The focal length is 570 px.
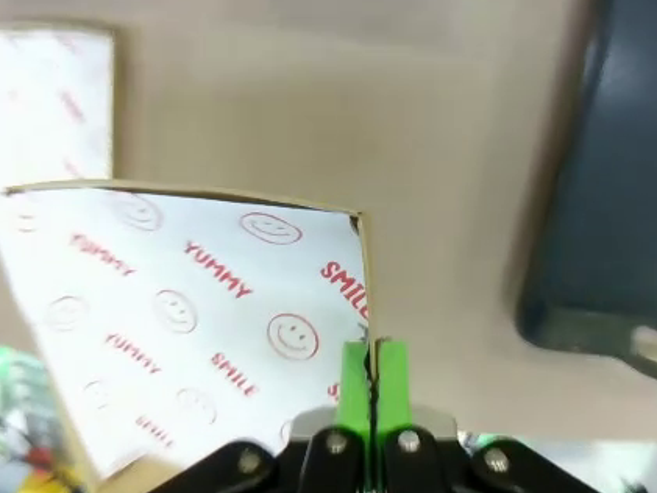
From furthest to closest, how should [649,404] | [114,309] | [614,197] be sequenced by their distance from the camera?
[649,404], [614,197], [114,309]

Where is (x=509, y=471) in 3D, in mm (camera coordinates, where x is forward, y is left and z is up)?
(97, -33, -43)

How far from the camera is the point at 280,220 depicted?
0.467 feet

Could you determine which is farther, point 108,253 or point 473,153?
point 473,153

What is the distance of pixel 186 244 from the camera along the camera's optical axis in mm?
152

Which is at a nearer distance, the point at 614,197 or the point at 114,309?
the point at 114,309

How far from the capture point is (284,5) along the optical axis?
309 mm

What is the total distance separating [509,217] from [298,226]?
24.5 centimetres

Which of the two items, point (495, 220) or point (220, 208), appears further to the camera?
point (495, 220)

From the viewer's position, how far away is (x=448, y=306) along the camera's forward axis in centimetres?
38.5

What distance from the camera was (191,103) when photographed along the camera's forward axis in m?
0.34

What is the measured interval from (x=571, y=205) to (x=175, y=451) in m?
0.28

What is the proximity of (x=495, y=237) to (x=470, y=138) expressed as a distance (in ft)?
0.23

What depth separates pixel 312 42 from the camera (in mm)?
317

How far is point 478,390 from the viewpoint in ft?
1.36

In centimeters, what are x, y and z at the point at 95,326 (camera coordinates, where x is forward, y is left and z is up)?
(17.3, 7.6, -2.6)

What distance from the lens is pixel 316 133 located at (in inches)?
13.43

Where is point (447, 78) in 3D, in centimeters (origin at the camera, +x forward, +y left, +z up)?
(31.9, -7.0, 9.9)

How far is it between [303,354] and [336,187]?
20.7 centimetres

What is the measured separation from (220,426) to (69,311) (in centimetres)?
6.2

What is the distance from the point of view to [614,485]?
1.946 feet

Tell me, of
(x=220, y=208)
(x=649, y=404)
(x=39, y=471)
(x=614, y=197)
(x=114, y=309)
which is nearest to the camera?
(x=220, y=208)

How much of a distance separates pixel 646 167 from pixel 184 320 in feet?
0.99
